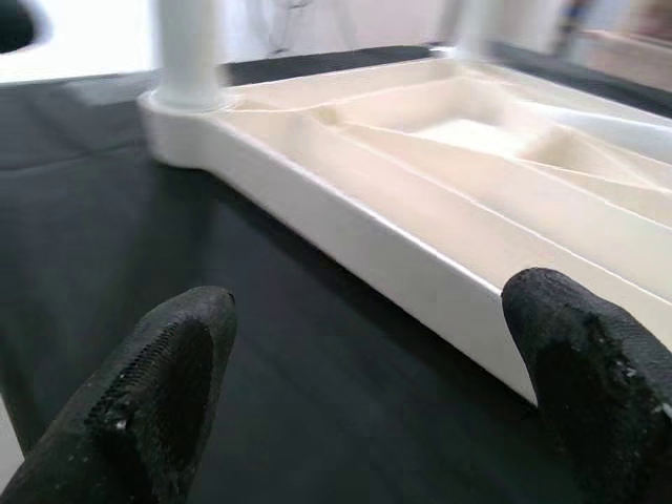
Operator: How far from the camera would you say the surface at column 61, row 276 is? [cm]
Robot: about 19.5 centimetres
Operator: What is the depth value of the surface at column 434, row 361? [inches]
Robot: about 7.2 inches
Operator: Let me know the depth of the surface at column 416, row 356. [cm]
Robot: about 18.3 centimetres
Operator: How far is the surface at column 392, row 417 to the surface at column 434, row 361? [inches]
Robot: about 1.4 inches
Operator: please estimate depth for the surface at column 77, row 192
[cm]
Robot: about 24.8 centimetres
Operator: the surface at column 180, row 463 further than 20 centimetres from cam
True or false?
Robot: false
